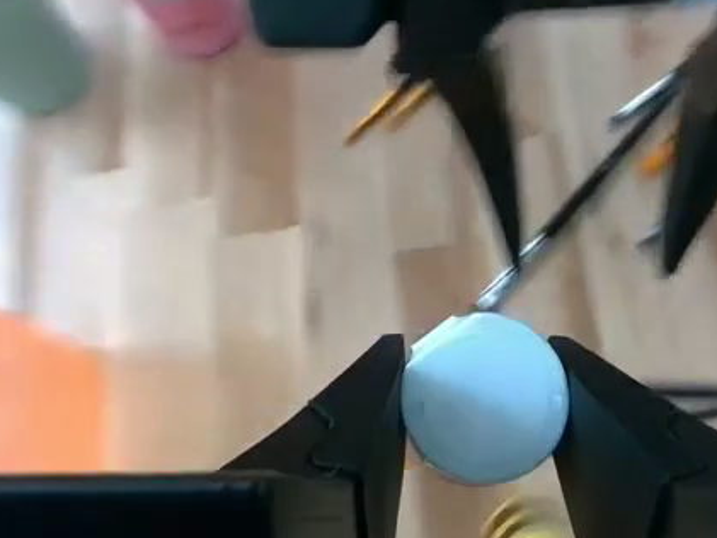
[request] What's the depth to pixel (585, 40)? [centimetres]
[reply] 27.5cm
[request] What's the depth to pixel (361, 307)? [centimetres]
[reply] 25.8cm
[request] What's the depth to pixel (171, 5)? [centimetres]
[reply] 27.7cm
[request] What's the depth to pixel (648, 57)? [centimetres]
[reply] 26.5cm
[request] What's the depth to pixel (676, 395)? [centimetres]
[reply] 22.0cm
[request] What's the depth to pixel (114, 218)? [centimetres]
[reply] 29.6cm
